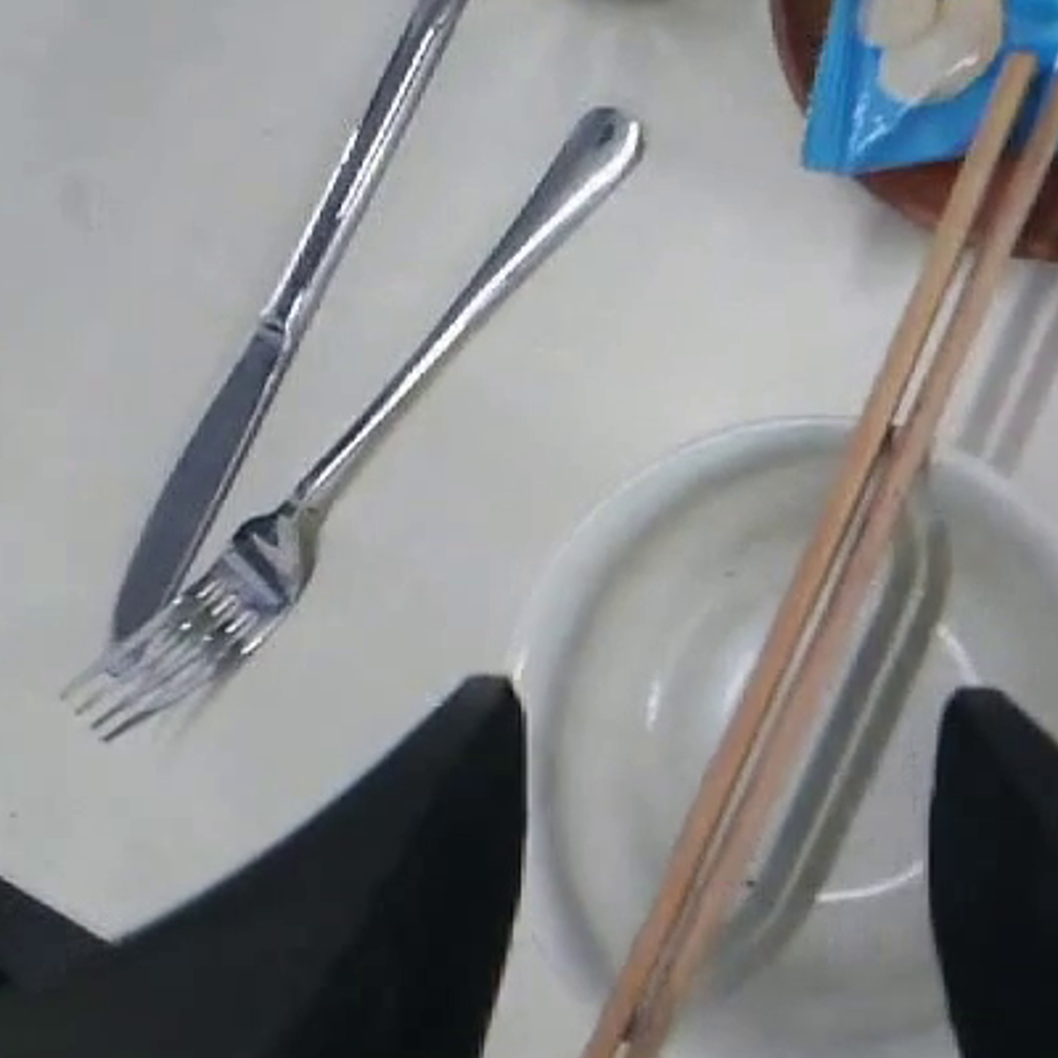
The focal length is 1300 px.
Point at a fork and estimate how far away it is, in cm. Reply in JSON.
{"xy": [204, 633], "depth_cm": 34.9}
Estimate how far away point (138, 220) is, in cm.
37.9
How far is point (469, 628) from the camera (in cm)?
33.1
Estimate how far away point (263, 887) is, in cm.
7.9
